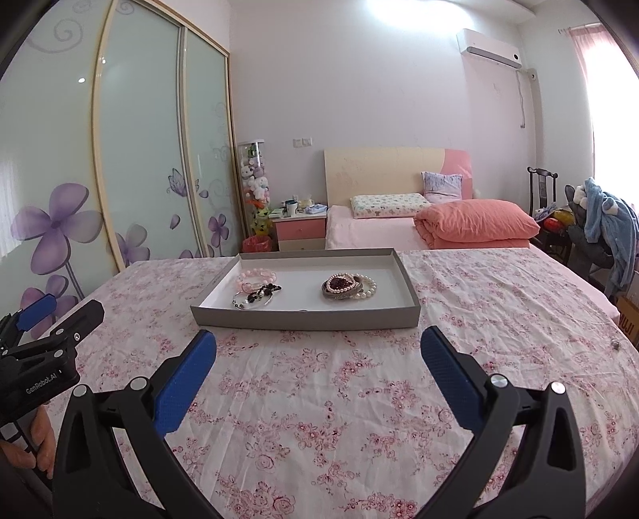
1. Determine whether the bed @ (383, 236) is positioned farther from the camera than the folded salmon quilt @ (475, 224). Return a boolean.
true
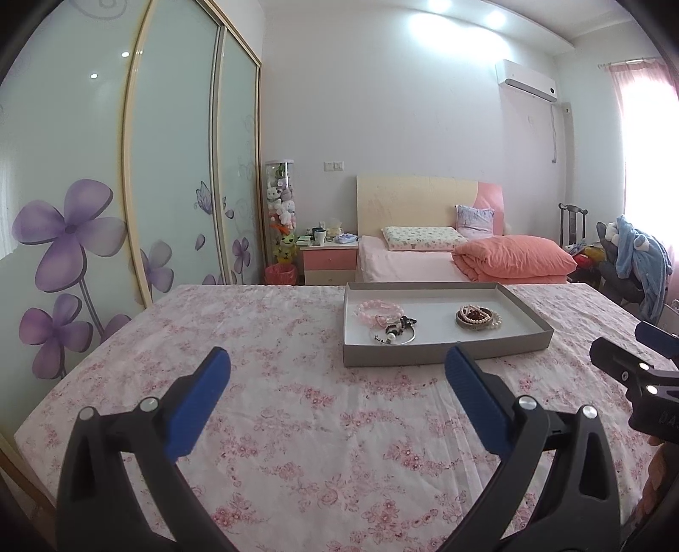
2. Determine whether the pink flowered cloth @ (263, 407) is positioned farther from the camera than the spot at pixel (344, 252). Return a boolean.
false
